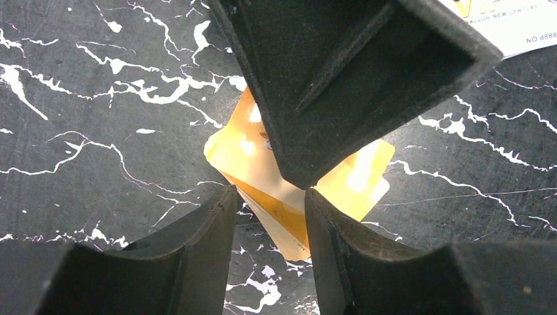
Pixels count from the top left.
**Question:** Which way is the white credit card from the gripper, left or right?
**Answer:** Right.

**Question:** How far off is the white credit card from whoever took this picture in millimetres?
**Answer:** 147 mm.

